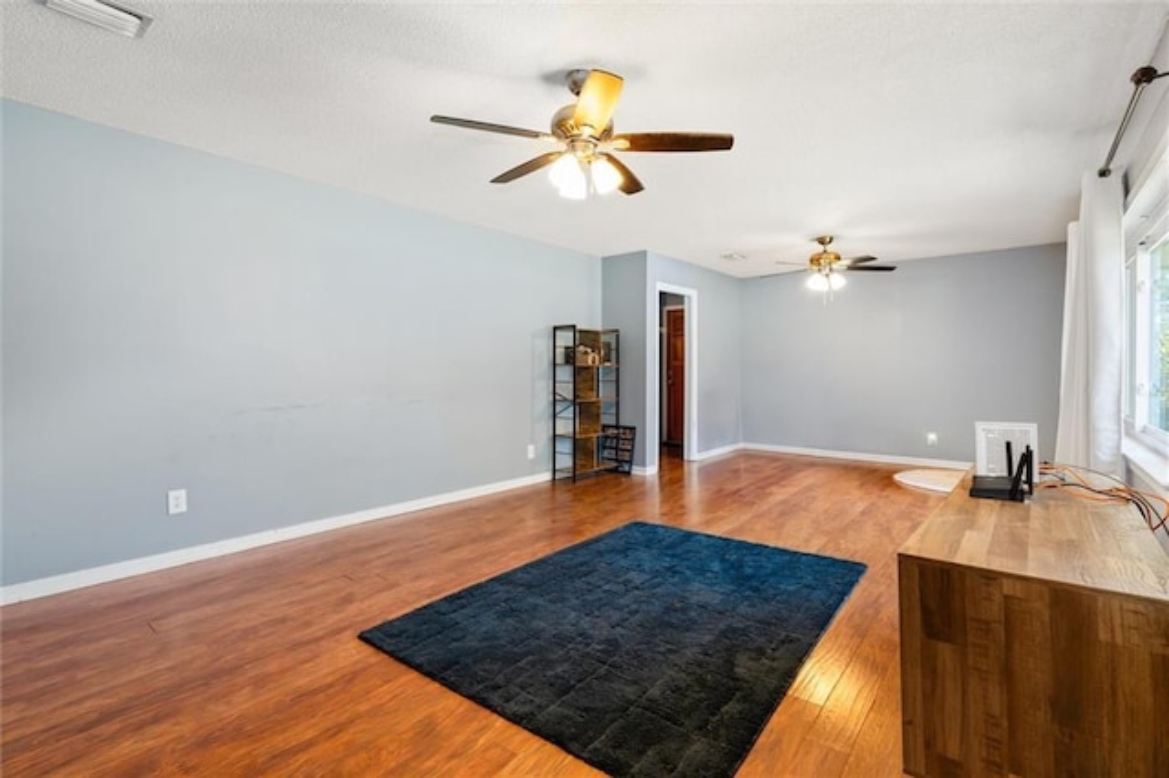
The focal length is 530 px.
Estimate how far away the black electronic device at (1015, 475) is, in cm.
191.4
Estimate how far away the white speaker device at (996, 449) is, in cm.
201.2
